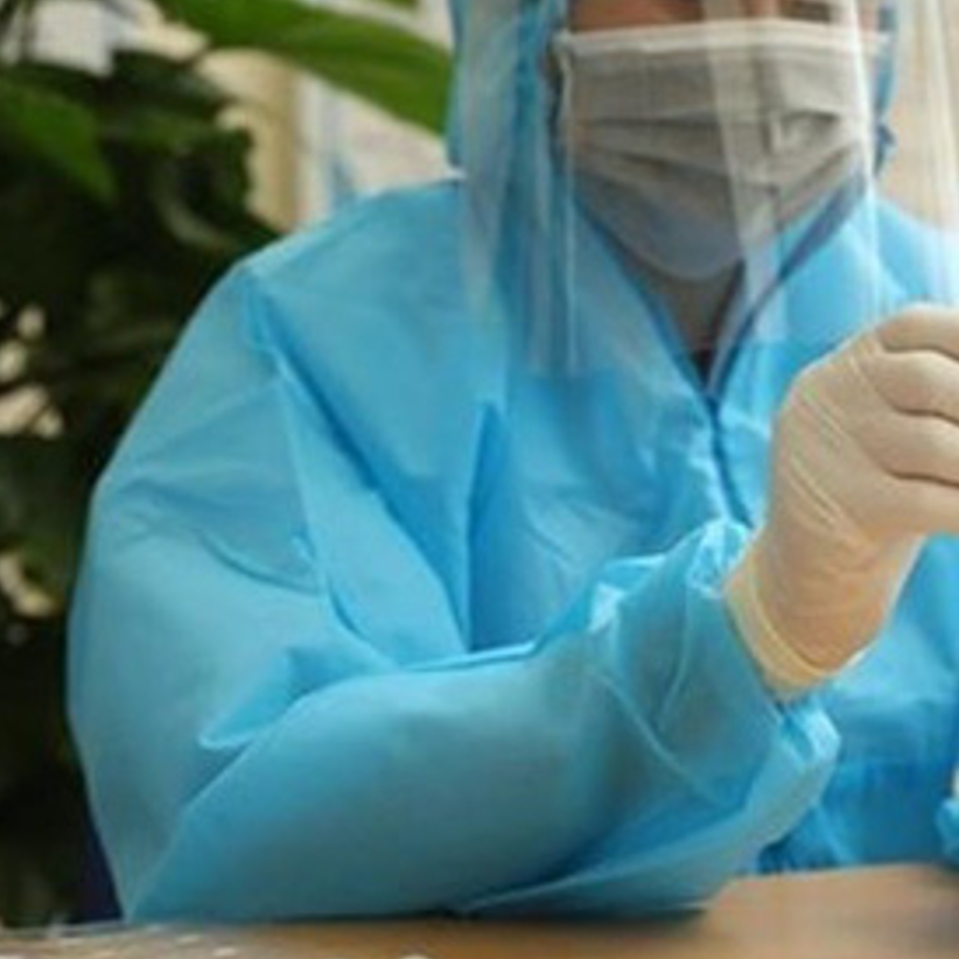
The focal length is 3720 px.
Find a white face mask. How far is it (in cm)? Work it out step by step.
Position in the image: (712, 131)
Opposite edges: (568, 159), (869, 103)
Size in the image = sqrt((869 - 568)^2 + (159 - 103)^2) = 306 px
Physical size: about 14.5 cm
Distance from the camera = focal length * physical size / size in the image = 3720 * 14.5 / 306 = 176.3 cm
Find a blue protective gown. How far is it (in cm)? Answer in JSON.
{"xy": [575, 617], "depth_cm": 170.0}
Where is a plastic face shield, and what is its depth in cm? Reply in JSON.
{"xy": [705, 57], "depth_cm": 175.2}
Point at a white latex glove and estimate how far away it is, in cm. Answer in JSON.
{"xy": [887, 481], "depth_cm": 161.6}
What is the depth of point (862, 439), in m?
1.620
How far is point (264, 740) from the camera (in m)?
1.656
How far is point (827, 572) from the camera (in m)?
1.621
